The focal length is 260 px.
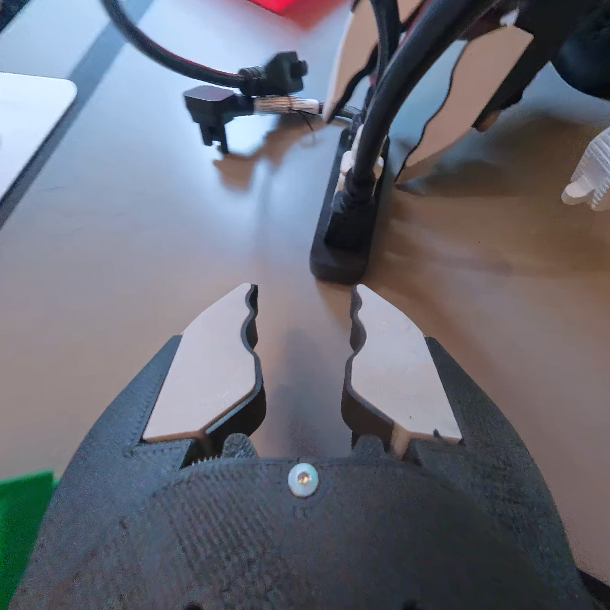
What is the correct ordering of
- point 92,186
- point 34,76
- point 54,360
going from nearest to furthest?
1. point 54,360
2. point 92,186
3. point 34,76

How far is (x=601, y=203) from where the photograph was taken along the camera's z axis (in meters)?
0.132

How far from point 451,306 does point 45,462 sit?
0.290 metres

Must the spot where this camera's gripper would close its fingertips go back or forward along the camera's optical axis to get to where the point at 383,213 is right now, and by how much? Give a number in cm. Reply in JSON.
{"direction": "forward", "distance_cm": 5.6}

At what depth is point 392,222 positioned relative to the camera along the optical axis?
0.647 feet

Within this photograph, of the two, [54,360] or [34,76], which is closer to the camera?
[54,360]

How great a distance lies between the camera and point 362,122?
17.3 centimetres

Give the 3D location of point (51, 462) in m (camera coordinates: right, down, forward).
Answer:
(-0.167, 0.103, 0.168)

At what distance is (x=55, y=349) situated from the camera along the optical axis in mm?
193

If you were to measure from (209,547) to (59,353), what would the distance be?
0.739ft

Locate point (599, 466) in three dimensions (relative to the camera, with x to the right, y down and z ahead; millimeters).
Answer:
(161, 88, 140)

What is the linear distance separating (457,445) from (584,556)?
0.158 meters

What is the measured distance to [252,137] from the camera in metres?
0.238

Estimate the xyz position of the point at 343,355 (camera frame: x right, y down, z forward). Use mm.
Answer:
(26, 34, 172)

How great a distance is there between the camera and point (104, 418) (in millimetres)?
64

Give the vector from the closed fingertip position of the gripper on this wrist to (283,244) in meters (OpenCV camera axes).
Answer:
(-0.016, -0.039, 0.057)

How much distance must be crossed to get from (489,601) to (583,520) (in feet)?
0.553

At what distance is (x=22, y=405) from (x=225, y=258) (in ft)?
0.579

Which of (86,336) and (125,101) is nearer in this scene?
(86,336)

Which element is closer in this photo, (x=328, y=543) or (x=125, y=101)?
(x=328, y=543)

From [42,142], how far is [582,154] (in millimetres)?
486

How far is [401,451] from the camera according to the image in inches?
2.52

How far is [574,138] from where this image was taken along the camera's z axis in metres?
0.203

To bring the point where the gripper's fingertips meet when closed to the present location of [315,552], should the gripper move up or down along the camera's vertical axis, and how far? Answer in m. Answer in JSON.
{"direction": "down", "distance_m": 0.049}

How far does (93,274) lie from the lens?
0.209 metres

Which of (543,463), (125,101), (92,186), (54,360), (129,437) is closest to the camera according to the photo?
(129,437)

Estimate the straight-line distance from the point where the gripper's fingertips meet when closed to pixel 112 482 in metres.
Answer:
0.110
